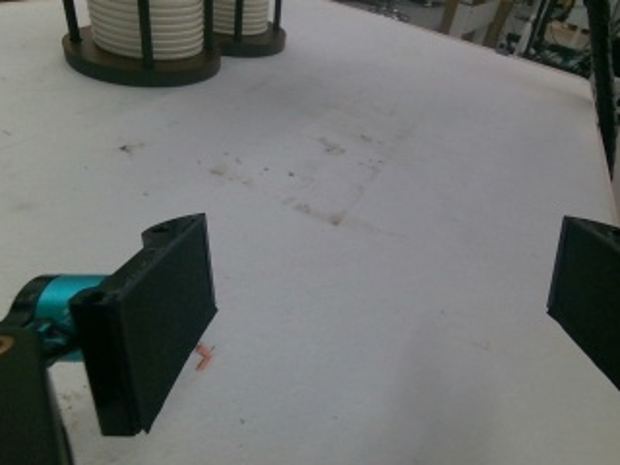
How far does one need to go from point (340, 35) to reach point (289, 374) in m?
0.441

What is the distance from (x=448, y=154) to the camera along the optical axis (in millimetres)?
287

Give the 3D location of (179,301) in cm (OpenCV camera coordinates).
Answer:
(-2.6, 1.4, 8.6)

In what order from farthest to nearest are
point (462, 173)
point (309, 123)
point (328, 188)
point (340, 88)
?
point (340, 88)
point (309, 123)
point (462, 173)
point (328, 188)

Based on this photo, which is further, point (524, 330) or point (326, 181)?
point (326, 181)

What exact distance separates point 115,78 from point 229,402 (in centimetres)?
24.6

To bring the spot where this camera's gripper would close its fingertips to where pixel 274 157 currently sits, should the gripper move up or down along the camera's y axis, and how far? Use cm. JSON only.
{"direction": "up", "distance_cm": 5.1}

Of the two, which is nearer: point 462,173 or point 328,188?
point 328,188

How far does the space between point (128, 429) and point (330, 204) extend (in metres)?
0.161

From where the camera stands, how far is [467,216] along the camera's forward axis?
23.0cm

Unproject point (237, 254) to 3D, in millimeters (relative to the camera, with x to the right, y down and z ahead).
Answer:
(-30, 9, 182)

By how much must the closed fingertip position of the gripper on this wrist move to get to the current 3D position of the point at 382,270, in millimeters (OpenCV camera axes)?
(14, 9, 74)

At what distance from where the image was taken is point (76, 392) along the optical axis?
0.112 meters

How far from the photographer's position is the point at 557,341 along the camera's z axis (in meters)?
0.166

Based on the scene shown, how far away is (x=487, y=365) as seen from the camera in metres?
0.153

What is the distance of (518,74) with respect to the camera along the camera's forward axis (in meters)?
0.485

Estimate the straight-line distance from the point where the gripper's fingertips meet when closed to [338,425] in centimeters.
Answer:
5.5

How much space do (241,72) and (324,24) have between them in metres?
0.226

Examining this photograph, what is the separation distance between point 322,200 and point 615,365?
158mm

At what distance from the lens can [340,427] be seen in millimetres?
129

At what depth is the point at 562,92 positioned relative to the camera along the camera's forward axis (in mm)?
463

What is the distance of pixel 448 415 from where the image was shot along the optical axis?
0.446 ft

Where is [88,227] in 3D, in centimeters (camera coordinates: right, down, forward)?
(-9.2, -0.2, 18.2)

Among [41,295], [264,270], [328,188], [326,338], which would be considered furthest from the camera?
[328,188]

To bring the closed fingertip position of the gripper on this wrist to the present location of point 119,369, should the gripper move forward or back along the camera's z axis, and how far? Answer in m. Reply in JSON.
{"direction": "back", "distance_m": 0.044}

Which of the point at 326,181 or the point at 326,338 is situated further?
the point at 326,181

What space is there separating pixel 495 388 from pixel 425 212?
105 mm
